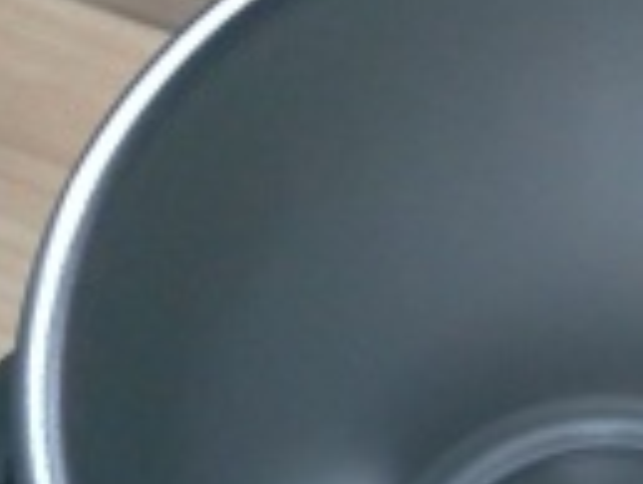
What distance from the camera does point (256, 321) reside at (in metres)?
0.091

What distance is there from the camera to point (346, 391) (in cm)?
9.9

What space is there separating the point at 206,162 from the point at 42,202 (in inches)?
10.03

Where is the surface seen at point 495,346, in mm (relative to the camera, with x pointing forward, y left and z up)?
(108, -18, -11)

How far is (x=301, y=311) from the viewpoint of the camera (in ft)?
0.308

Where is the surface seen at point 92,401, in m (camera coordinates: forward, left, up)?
(0.073, 0.014, -0.010)

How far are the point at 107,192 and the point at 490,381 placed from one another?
4.9cm

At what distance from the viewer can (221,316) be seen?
0.087m

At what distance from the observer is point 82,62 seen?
36.9 cm

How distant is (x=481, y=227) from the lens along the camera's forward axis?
9.9cm

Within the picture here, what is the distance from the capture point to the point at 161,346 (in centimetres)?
8.2

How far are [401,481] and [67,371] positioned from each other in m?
0.048

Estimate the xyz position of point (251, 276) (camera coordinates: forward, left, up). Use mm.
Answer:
(89, 5, -3)

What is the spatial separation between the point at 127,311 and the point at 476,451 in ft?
0.162

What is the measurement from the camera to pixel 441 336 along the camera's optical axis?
0.104 meters

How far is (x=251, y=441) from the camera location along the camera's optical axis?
0.300 ft
